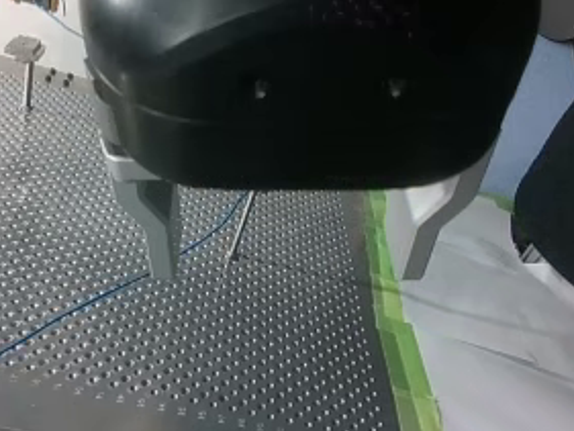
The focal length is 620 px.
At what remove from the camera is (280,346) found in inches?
27.68

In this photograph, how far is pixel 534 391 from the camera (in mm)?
798

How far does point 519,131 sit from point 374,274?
0.69m

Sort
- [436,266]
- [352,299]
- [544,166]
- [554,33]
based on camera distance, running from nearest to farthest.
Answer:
[352,299], [436,266], [544,166], [554,33]

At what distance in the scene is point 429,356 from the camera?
0.78 metres

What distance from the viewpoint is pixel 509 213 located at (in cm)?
120.8

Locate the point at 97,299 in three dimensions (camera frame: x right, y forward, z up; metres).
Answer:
(-0.209, 0.668, -0.092)

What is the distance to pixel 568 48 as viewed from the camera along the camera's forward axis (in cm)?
152.1

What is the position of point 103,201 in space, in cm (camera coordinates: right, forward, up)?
(-24.6, 81.6, 1.9)

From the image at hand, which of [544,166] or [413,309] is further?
[544,166]

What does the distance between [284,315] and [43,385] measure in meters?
0.30

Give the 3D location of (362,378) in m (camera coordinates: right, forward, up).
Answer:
(0.085, 0.703, -0.185)

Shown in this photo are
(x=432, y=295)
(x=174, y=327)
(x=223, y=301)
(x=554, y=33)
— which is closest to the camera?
(x=174, y=327)

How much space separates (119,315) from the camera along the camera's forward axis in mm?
660

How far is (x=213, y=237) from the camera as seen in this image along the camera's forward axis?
32.57 inches

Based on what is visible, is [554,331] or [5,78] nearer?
[554,331]

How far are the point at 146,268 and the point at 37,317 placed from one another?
15.0 cm

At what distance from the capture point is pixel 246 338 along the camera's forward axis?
0.69 m

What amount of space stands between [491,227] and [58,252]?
0.77 m

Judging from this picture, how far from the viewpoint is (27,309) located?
2.048 feet

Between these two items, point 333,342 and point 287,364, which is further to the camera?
point 333,342

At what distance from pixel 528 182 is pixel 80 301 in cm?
84.5

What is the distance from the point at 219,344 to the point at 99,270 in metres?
0.17
